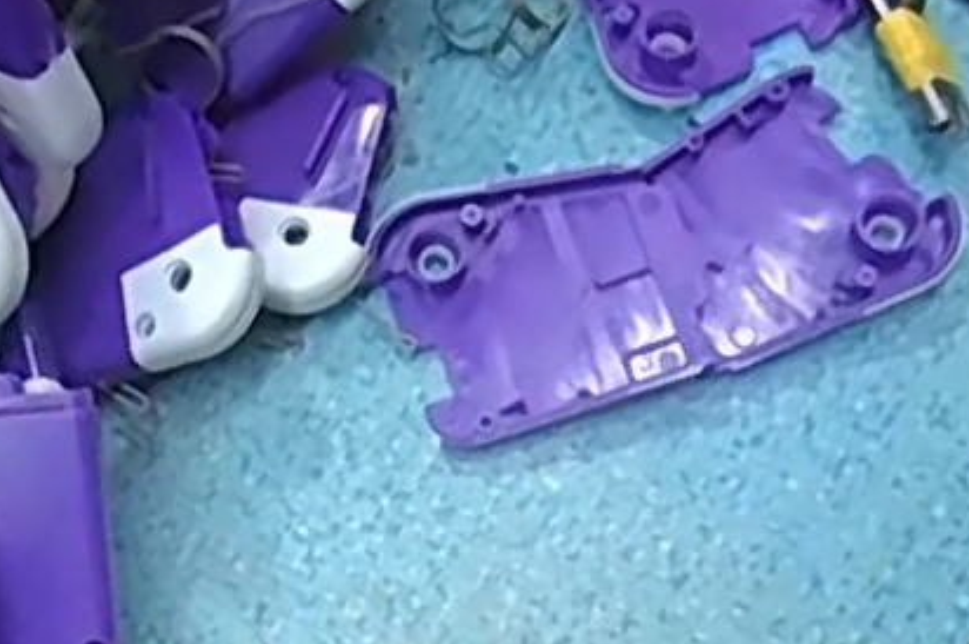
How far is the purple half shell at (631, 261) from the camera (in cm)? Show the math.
Opposite edges: (428, 412), (964, 228)
Physical size ≈ 11.5 cm
Apparent size = √((964 - 428)² + (412 - 228)²) = 567 px
Focal length ≈ 1430 px
Depth = focal length × physical size / apparent size = 1430 × 11.5 / 567 = 29.0 cm
